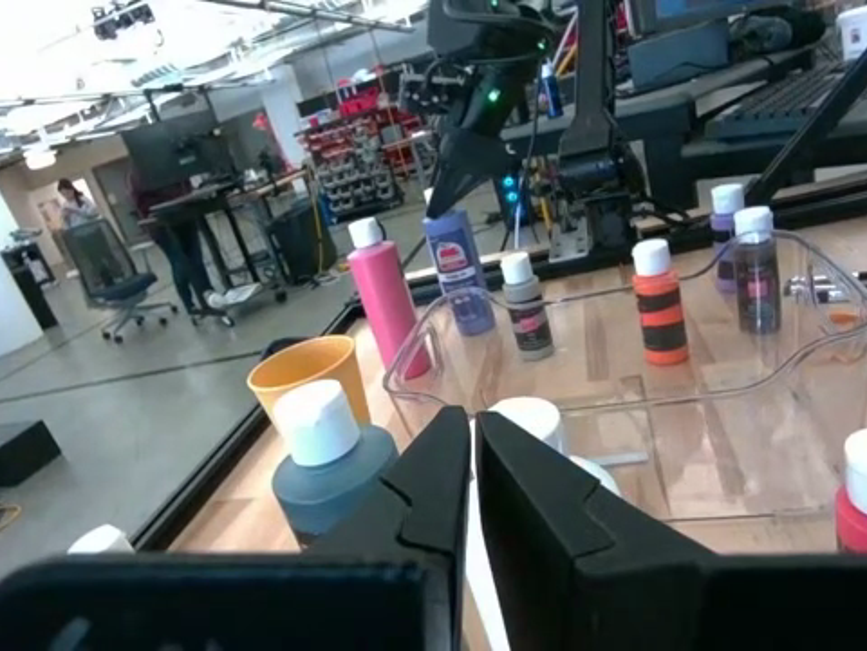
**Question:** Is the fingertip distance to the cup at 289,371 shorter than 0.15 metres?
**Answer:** No

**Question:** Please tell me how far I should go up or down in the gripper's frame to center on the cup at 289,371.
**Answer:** 0.125 metres down

